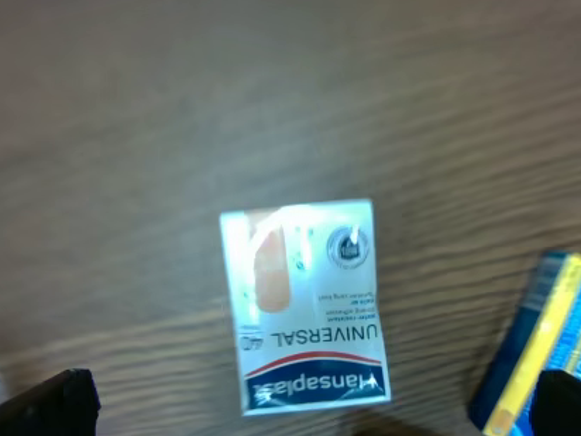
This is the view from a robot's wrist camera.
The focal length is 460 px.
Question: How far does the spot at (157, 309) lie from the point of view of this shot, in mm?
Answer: 275 millimetres.

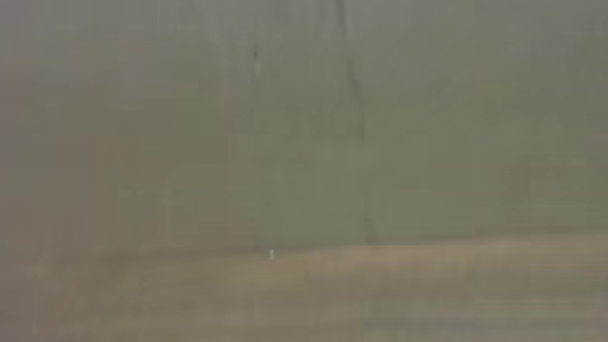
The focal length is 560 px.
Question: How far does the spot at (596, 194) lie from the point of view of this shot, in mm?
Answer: 580 millimetres.

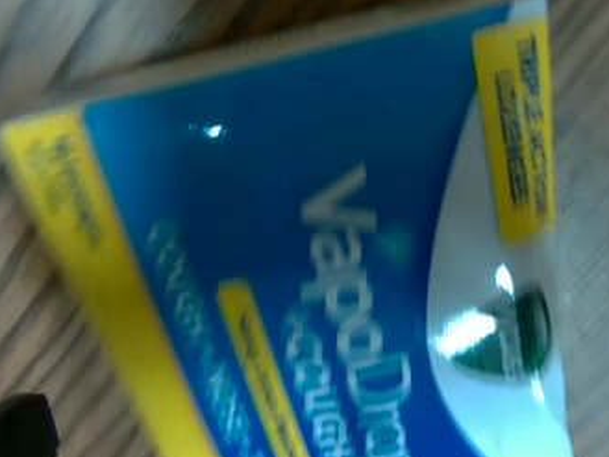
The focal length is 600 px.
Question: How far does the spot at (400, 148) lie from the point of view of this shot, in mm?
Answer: 92 millimetres.

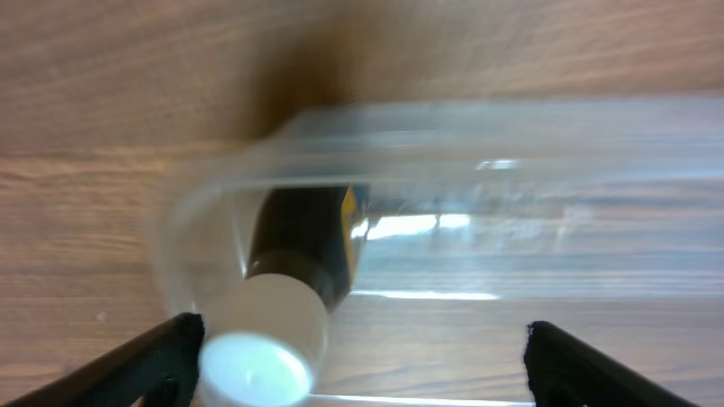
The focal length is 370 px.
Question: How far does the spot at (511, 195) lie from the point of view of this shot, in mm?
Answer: 187 millimetres.

